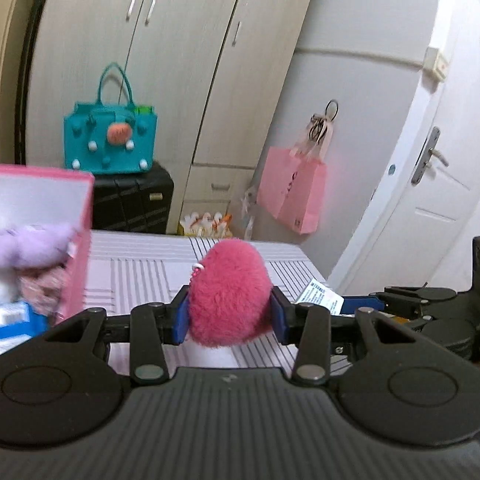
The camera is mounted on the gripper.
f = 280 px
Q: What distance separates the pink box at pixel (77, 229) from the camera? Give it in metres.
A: ~0.215 m
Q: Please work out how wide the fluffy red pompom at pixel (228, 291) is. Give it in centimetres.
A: ~4.3 cm
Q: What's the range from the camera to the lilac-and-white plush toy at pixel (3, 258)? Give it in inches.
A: ~7.0 in
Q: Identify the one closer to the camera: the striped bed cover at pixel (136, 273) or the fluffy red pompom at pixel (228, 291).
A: the fluffy red pompom
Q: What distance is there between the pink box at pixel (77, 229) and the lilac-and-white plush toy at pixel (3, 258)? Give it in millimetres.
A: ~77 mm
